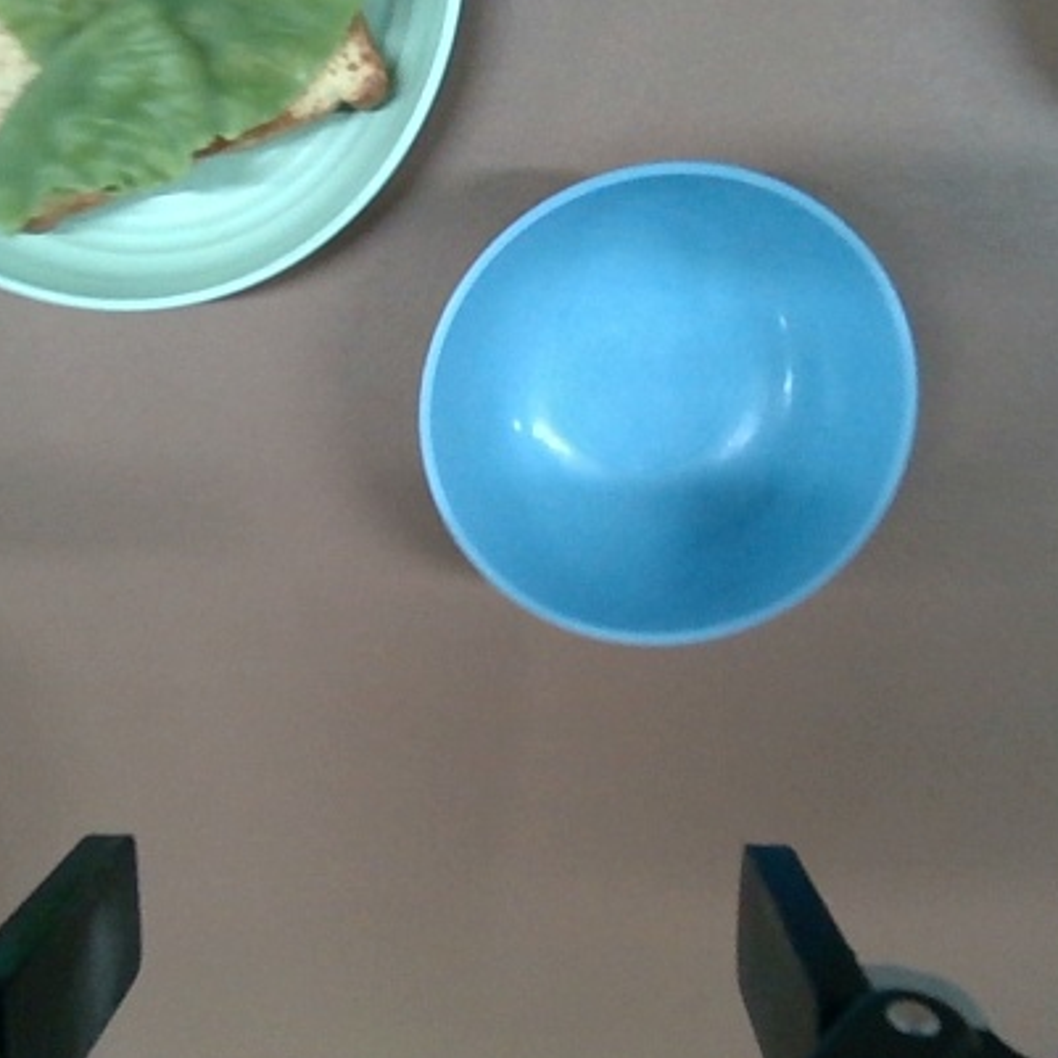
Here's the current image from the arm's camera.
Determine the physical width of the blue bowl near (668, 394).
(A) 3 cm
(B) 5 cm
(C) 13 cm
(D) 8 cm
C
